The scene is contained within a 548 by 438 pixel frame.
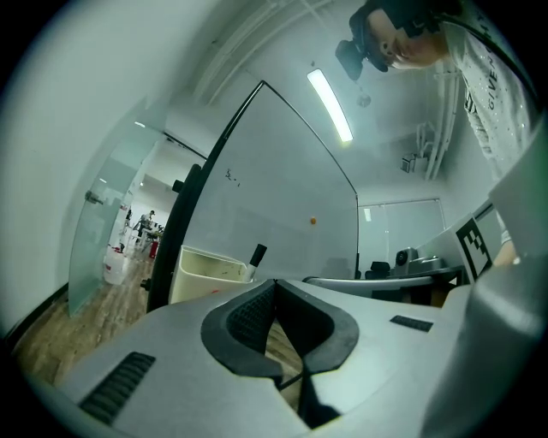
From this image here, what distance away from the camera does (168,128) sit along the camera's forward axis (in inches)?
58.48

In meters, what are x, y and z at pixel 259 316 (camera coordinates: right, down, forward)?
(-0.011, 0.072, 0.080)

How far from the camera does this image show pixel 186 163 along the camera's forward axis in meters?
2.751

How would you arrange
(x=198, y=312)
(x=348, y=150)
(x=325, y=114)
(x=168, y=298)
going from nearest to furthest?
(x=198, y=312) → (x=168, y=298) → (x=325, y=114) → (x=348, y=150)

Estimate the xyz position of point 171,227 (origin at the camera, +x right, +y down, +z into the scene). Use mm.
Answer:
(-196, 21, 209)

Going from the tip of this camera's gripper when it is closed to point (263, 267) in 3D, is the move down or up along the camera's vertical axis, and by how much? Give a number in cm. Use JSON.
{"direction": "down", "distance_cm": 8.9}

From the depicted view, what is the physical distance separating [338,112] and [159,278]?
2263mm

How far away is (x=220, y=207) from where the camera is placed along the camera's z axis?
0.288m

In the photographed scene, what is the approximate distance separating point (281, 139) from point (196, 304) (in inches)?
21.54

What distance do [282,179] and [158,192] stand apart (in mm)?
3592

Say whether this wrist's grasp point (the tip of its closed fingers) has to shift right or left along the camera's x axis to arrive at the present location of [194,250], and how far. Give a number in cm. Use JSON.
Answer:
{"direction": "left", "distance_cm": 17.1}

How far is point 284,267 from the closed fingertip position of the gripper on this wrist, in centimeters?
31.9

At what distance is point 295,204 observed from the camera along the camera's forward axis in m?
0.480

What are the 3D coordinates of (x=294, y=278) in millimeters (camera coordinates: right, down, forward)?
(74, 221, 436)

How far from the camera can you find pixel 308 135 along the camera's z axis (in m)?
0.627

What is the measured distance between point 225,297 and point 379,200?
336.8cm

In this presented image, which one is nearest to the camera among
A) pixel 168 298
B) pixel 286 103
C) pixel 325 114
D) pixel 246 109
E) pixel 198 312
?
pixel 198 312

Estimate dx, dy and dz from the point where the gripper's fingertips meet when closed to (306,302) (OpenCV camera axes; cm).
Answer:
(1.3, 0.1, -3.7)

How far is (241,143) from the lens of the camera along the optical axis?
1.113 ft

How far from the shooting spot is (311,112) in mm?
2043

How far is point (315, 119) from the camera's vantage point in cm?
213.3

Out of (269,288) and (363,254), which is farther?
(363,254)

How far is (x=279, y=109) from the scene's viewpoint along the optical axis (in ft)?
1.598

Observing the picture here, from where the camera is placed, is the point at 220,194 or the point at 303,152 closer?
the point at 220,194

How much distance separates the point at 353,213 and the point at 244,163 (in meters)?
1.018

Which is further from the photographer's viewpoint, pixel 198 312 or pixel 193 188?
pixel 193 188

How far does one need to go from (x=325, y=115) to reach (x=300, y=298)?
116.37 inches
